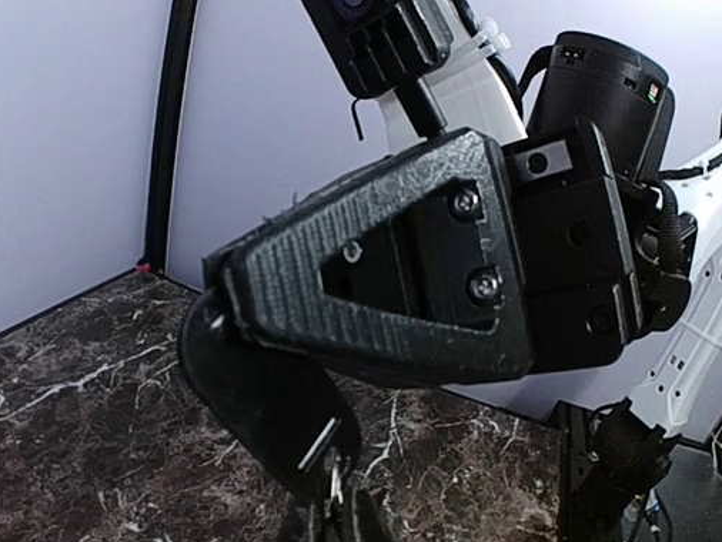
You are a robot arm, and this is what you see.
(1) What's farther from the viewpoint: point (251, 414) or point (106, 370)?
Solution: point (106, 370)
(2) What's farther from the viewpoint: point (97, 487) or point (333, 114)?
Solution: point (333, 114)
(3) What's farther from the viewpoint: point (350, 130) or point (209, 216)?
Solution: point (209, 216)
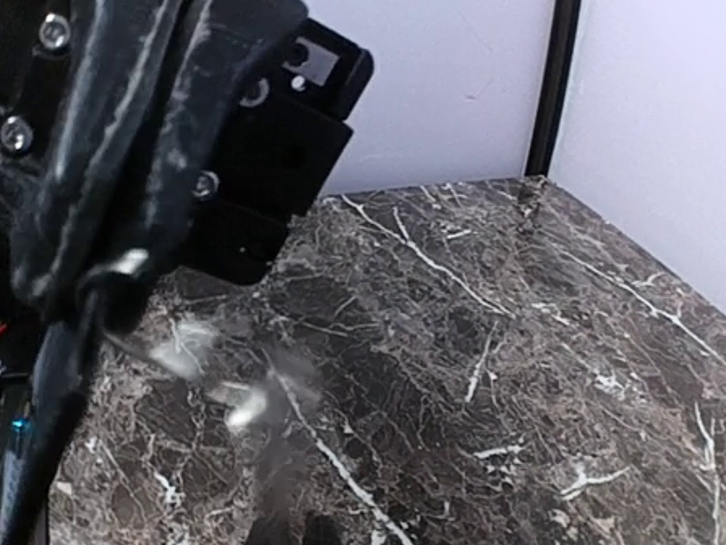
(4) What's farther from the viewpoint: point (410, 459) or point (537, 98)?
Solution: point (537, 98)
(5) What's farther from the viewpoint: point (430, 390) or point (566, 252)?
Solution: point (566, 252)
(6) What's farther from the viewpoint: point (462, 239) or point (431, 140)?
Solution: point (431, 140)
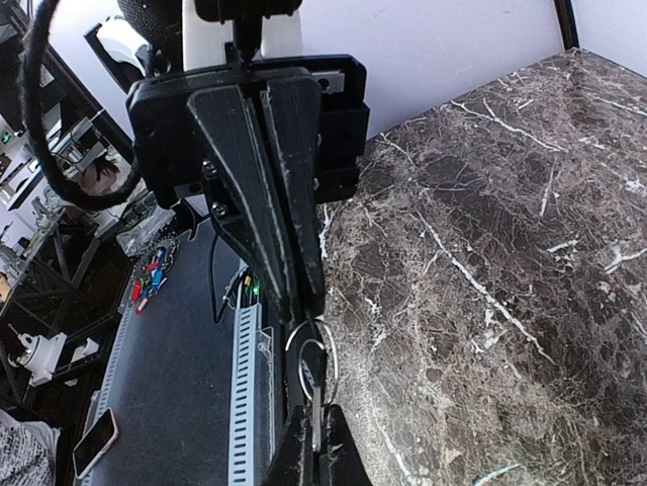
(7) What's farther from the viewpoint: point (257, 340) or point (305, 269)?
Solution: point (257, 340)
(8) What's farther from the viewpoint: point (490, 36) or point (84, 238)?
Solution: point (84, 238)
(9) What's farther from the viewpoint: point (375, 203) or point (47, 330)?
Solution: point (47, 330)
